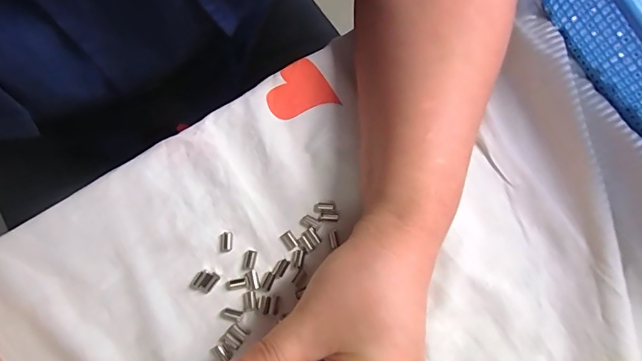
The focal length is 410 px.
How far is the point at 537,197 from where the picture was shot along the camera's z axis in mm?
253

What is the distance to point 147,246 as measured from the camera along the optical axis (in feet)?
0.82

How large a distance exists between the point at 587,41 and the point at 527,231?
0.12 m

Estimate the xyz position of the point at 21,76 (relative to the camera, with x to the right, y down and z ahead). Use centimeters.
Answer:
(-15.0, -5.2, 20.5)

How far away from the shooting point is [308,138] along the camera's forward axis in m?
0.27

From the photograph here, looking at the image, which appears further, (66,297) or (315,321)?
(66,297)

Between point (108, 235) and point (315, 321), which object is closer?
point (315, 321)

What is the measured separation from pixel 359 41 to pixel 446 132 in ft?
0.28

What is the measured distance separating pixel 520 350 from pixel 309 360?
133 mm

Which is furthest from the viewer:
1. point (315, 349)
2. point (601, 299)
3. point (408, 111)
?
point (601, 299)

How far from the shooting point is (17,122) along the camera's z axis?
22.0 centimetres

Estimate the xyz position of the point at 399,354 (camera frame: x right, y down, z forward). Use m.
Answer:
(0.033, 0.074, 0.173)

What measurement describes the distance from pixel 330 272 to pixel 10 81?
0.18m

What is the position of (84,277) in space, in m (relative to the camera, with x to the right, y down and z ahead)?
(-0.142, 0.059, 0.246)

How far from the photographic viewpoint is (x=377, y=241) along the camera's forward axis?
19.2 centimetres

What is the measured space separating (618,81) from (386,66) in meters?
0.14

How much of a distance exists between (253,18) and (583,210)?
1.119ft

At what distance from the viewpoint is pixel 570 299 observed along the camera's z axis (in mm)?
240

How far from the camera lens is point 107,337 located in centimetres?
23.9

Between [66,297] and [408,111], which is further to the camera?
[66,297]

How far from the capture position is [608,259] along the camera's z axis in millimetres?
235

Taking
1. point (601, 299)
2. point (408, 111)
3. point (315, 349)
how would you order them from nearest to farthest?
point (315, 349) → point (408, 111) → point (601, 299)

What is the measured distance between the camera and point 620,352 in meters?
0.22
